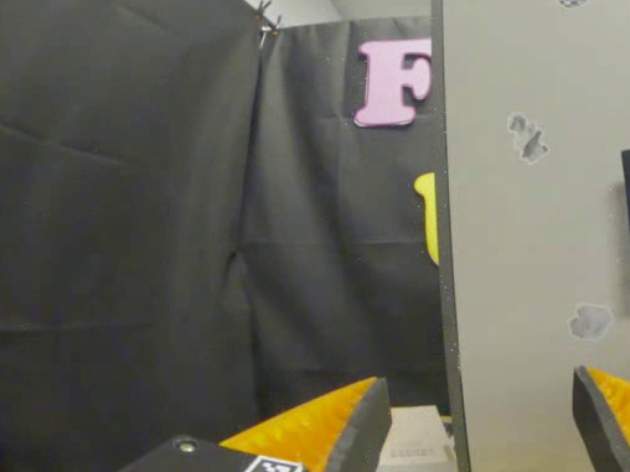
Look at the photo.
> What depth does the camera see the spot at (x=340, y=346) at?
108.0 centimeters.
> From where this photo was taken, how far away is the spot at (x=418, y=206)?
99.8 centimeters.
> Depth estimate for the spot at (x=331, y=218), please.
107.8 centimeters.
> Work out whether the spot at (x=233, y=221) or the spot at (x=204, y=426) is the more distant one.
The spot at (x=233, y=221).
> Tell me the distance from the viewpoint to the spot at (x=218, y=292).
104.8 centimeters.
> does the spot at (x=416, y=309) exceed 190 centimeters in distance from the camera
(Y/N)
N.
